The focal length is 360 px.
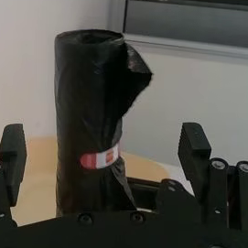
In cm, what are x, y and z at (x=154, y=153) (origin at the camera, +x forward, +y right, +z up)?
(87.4, 7.0, -6.9)

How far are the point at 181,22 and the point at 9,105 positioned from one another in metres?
0.620

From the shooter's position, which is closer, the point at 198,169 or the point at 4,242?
the point at 4,242

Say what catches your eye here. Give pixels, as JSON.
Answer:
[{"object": "garbage bag", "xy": [90, 122]}]

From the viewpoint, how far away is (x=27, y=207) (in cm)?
58.1

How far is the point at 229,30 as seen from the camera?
1028 millimetres

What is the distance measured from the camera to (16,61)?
58.7cm

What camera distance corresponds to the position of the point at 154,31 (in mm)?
1055

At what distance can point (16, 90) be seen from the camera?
61.0cm

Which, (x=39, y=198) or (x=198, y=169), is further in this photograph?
(x=39, y=198)

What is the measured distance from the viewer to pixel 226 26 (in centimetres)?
102.5

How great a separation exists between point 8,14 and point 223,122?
52.4 cm

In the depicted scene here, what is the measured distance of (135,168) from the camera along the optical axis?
0.626m

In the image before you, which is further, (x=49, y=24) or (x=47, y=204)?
(x=49, y=24)

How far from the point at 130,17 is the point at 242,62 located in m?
0.396

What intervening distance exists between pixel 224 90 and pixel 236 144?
127mm

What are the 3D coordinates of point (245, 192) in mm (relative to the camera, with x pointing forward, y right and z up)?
(151, 48, -27)

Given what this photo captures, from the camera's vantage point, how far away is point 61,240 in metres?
0.115
